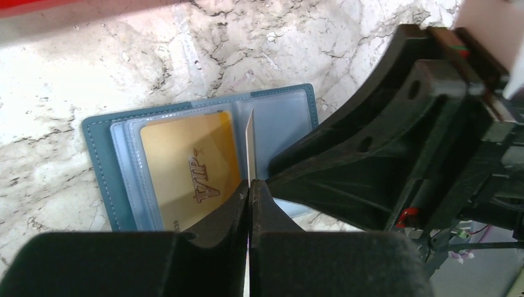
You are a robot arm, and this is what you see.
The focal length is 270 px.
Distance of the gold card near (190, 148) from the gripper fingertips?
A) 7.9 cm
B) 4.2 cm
B
